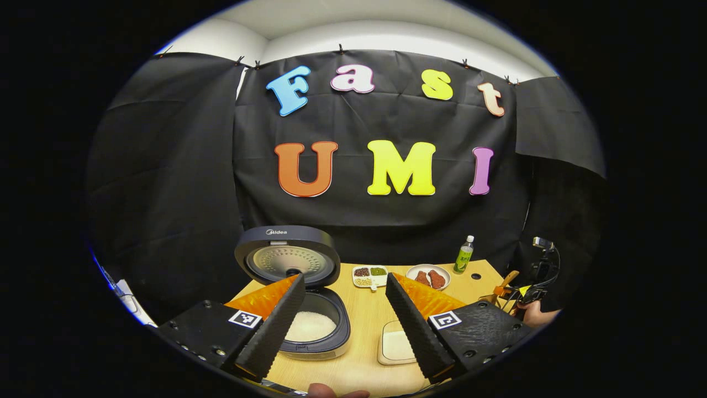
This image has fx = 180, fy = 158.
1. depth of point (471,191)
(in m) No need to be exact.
0.73 m.
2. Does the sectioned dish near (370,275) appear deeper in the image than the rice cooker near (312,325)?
Yes
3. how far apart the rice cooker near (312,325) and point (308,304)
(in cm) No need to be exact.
That's roughly 7 cm.
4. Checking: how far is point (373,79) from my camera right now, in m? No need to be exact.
It's roughly 0.67 m from the lens.
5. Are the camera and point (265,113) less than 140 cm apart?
Yes
